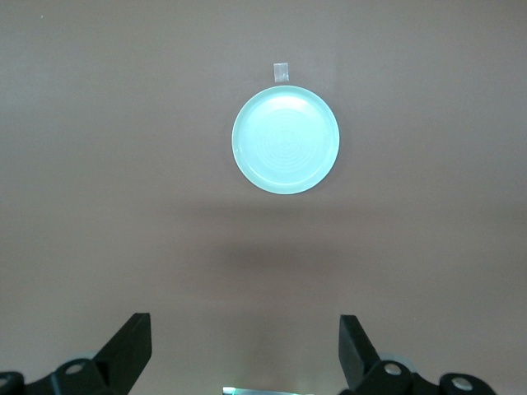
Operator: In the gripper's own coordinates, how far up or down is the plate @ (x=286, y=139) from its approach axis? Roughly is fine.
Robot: up 13 centimetres
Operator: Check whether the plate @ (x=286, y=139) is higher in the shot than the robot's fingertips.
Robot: yes
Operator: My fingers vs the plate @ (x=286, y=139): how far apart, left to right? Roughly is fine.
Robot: right 4 centimetres
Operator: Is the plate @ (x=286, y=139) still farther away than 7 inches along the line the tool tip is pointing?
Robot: yes
